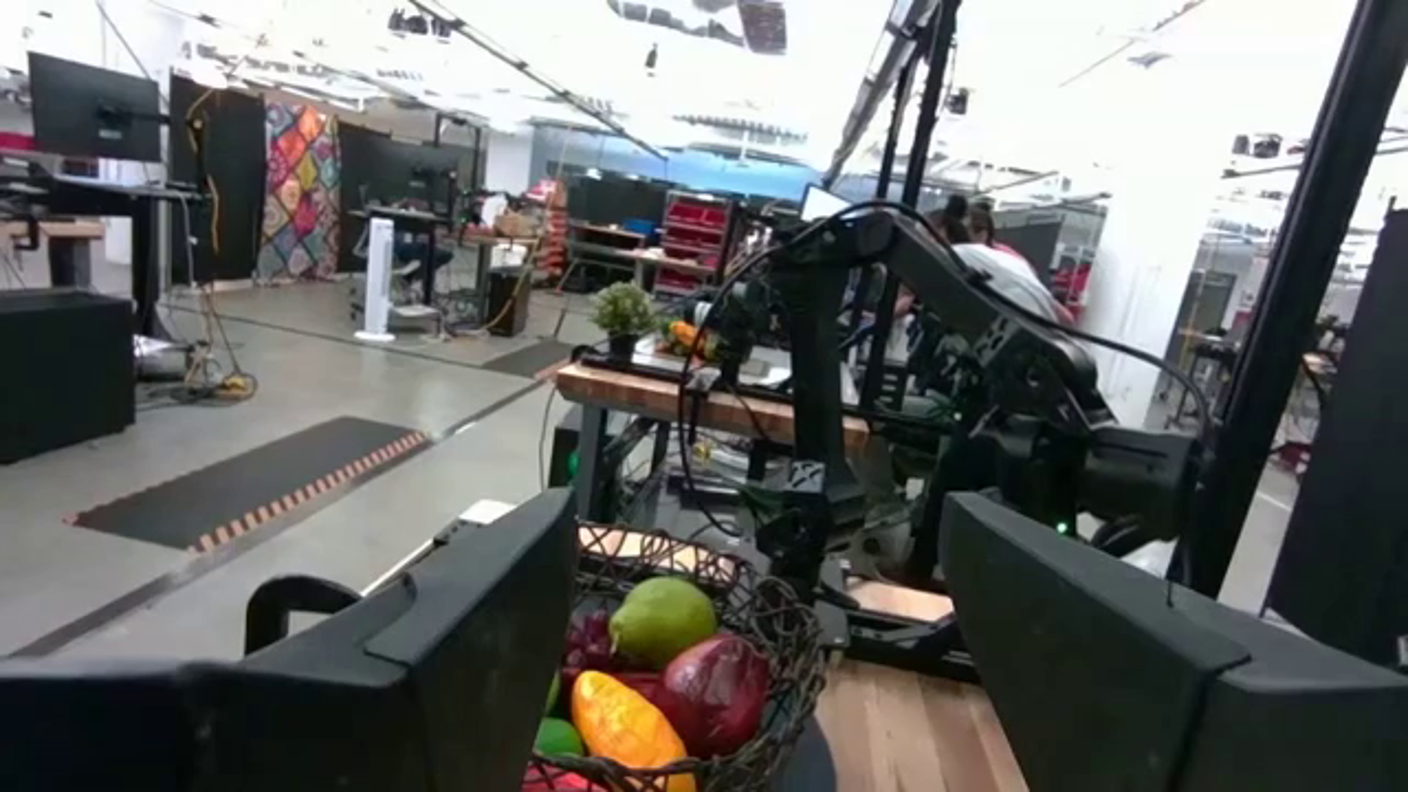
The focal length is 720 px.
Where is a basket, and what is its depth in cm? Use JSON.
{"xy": [623, 564], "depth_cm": 75.9}
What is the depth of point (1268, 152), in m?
4.564
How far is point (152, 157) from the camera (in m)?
3.625
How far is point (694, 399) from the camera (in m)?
1.703
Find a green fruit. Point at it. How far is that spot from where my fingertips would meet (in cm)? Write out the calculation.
Where the fingertips would meet: pixel (774, 526), depth ≈ 11.0 cm
Green fruit: pixel (663, 619), depth ≈ 55.0 cm
Forward = object depth − fingertip depth = 55.0 − 11.0 = 44.0 cm
Right of the fingertips ≈ -4.5 cm
Down from the fingertips ≈ 14.9 cm
Straight-line distance = √(forward² + right² + down²) = √(44.0² + (-4.5)² + 14.9²) = 46.7 cm
